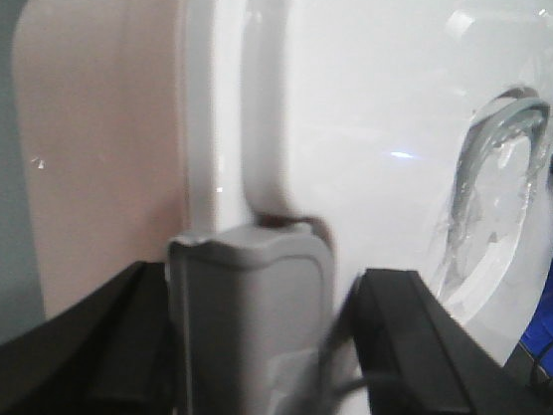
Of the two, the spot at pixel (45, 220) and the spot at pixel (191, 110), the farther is the spot at pixel (45, 220).
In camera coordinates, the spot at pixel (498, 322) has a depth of 329mm.
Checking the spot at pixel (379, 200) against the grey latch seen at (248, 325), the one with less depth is the grey latch seen at (248, 325).
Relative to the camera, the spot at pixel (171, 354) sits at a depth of 93mm.
